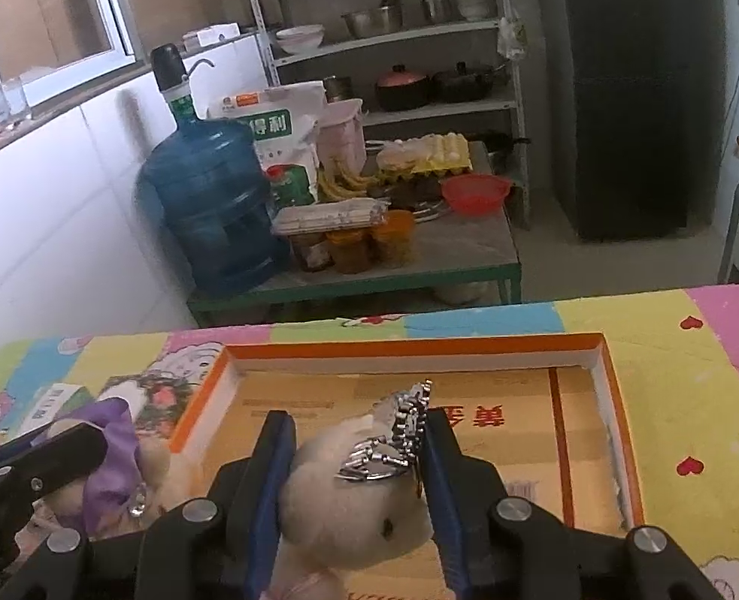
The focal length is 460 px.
Q1. What is the range offset of the surface at [131, 66] behind the surface at [83, 414] in inches? No need to be exact. Tell me briefly.
A1. By about 33 inches.

Q2. How far into the scene is the surface at [514, 420], counting from the camera in inches? No need to be exact. Tell me briefly.
A2. Estimated at 11 inches.

Q3. Could you estimate how far the surface at [80, 318] is from the camera in inches? No need to be exact. Answer in a sentence.
A3. That's 30 inches.

Q4. Which is nearer in depth, the surface at [547, 116] or the surface at [1, 384]? Tell me briefly.
A4. The surface at [1, 384], I think.

Q5. Taking depth into account, what's the distance between the surface at [514, 420] and the surface at [710, 446] in inches? No need to be exact. Answer in a sentence.
A5. My estimate is 6 inches.

Q6. Please give distance of the surface at [1, 384] from the surface at [131, 66]. I need it in inches. No need to be exact. Tell me briefly.
A6. Somewhere around 37 inches.

Q7. Quick one: depth of the surface at [710, 446] in inches? No need to be exact. Answer in a sentence.
A7. I'd estimate 9 inches.

